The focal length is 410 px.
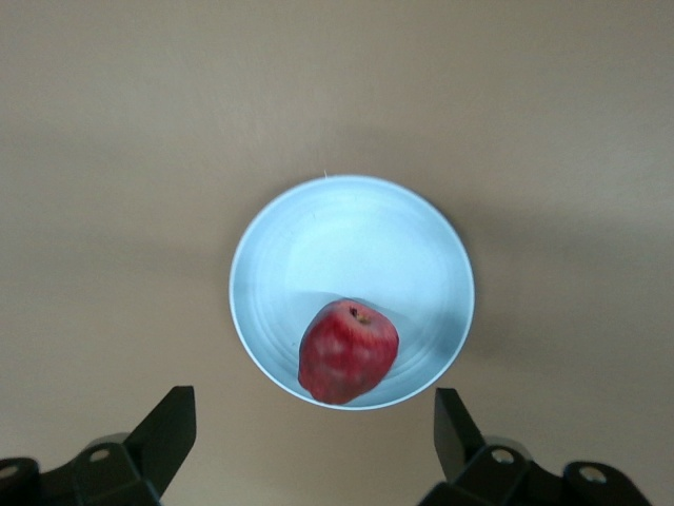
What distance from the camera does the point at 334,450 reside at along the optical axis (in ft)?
1.29

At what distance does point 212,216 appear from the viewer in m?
0.35

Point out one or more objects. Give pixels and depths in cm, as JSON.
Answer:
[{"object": "light blue plate", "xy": [349, 242], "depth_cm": 34.3}, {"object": "dark red apple", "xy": [349, 351], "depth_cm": 31.0}]

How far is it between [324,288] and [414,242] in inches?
3.36

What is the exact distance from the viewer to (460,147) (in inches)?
12.85

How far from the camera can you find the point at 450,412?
0.13 meters

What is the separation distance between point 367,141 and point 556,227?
171mm

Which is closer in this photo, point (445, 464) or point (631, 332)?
point (445, 464)

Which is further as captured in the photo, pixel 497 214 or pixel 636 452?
pixel 636 452

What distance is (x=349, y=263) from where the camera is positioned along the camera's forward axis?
347 mm

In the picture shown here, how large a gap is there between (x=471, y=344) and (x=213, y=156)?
0.28 meters

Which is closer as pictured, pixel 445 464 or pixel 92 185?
pixel 445 464

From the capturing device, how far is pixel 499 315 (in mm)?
353

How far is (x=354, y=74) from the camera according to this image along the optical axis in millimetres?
322

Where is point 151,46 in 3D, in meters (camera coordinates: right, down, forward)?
(-0.154, -0.172, 0.330)

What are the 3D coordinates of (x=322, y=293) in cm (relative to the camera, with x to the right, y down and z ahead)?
(-1.5, 3.1, 35.5)

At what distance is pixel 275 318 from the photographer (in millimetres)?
360

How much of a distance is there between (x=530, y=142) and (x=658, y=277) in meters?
0.16
